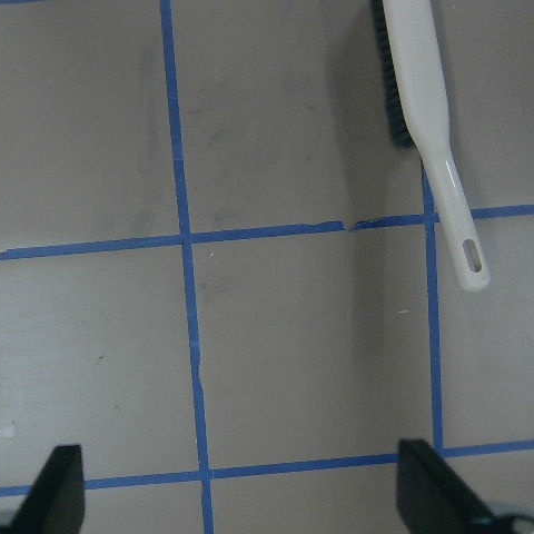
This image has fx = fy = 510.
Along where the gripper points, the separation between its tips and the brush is 30 centimetres.
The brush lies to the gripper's right.
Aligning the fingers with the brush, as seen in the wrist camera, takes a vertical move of 20 centimetres up.
